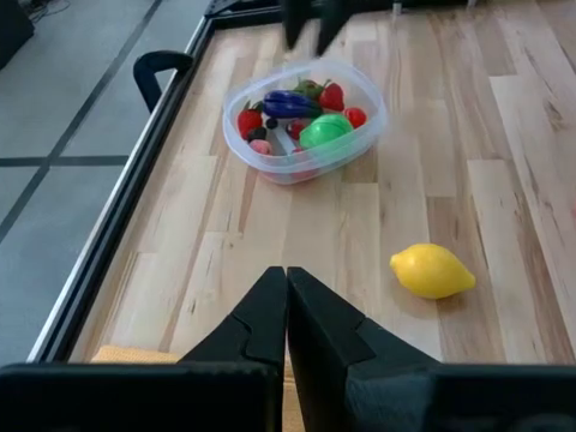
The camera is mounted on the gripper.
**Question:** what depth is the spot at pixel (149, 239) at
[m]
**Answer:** approximately 0.415 metres

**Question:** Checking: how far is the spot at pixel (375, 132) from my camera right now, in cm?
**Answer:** approximately 40.8 centimetres

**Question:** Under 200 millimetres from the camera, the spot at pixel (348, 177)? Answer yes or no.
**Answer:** no

